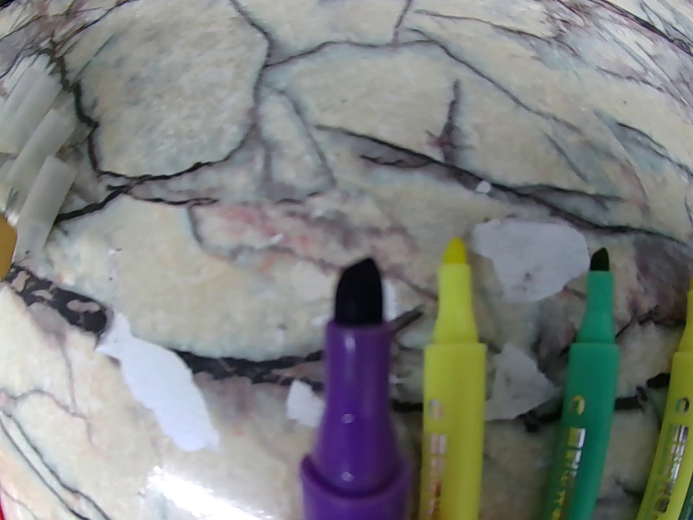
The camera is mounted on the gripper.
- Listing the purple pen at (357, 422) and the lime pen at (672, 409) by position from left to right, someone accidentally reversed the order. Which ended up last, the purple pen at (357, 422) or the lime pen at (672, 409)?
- The purple pen.
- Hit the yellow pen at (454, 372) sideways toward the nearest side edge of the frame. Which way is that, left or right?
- Right.
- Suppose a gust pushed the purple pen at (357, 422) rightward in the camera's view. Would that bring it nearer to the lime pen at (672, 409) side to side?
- Yes.
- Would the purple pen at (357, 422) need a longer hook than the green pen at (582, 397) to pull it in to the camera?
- No.
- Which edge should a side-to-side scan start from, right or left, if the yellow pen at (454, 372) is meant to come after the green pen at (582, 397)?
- Right.
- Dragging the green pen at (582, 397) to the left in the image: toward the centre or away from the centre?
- Toward the centre.
